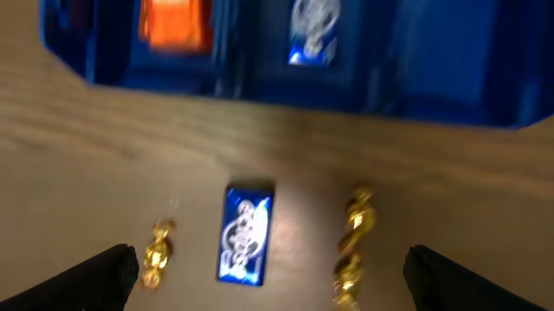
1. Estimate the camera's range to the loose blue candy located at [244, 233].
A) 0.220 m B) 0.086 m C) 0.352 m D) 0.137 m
A)
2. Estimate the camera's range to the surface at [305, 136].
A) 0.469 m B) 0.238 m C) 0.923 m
B)
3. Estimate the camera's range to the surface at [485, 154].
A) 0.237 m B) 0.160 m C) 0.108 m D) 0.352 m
A)
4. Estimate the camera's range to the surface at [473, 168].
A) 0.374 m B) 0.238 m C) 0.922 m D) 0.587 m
B)
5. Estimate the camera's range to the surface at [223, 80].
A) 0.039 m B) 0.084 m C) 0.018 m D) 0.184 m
D)
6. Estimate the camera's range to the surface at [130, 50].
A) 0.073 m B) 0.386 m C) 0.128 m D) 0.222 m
D)
